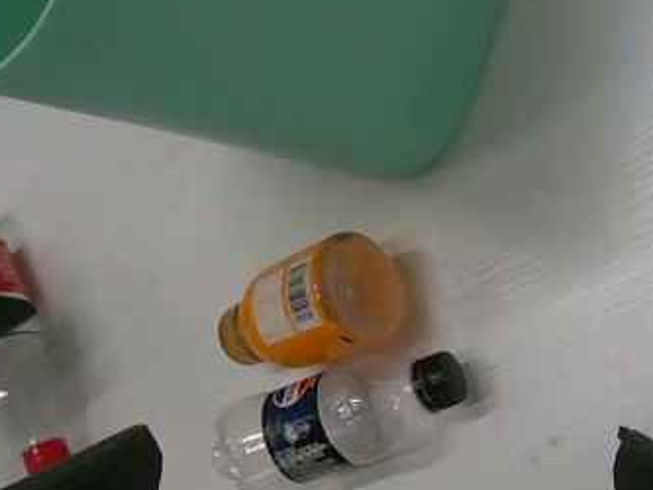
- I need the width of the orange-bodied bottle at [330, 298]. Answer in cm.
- Roughly 5.8 cm.
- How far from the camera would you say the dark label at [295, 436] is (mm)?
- Roughly 424 mm.
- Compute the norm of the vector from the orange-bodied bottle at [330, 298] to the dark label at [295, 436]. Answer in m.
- Roughly 0.082 m.
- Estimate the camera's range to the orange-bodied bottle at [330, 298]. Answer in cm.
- Roughly 39.5 cm.
